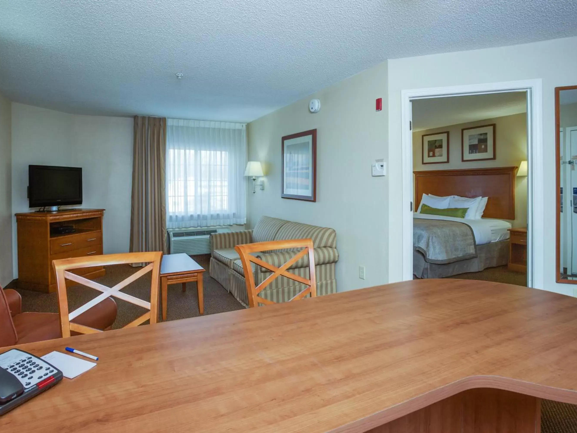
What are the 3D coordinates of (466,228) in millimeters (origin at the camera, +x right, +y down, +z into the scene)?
(2374, 157, 4669)

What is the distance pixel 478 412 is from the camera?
3.80 feet

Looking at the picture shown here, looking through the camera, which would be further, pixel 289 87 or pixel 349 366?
pixel 289 87

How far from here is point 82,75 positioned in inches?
131

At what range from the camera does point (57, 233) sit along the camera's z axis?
424 cm

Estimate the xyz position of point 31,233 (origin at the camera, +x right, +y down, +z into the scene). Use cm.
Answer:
(-304, 21, 409)

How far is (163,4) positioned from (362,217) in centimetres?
231

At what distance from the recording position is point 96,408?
0.68m

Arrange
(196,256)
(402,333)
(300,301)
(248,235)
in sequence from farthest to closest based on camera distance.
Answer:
(196,256) → (248,235) → (300,301) → (402,333)

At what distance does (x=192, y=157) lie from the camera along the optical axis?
5.65 m

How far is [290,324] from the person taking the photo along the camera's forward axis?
3.64 feet

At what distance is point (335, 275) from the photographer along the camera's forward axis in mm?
3731

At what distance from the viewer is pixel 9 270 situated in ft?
13.9

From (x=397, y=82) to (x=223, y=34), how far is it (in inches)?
58.9

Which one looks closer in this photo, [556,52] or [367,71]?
[556,52]

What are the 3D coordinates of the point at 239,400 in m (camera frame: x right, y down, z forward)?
(-0.10, 0.37, 0.70)

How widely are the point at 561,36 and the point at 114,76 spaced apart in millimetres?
3776

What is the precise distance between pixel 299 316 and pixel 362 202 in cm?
229

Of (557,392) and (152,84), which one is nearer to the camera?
(557,392)

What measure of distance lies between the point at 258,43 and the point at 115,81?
5.85ft

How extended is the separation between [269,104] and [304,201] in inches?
54.5

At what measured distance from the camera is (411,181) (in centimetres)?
300

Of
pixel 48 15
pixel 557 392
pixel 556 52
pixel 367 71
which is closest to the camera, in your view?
pixel 557 392
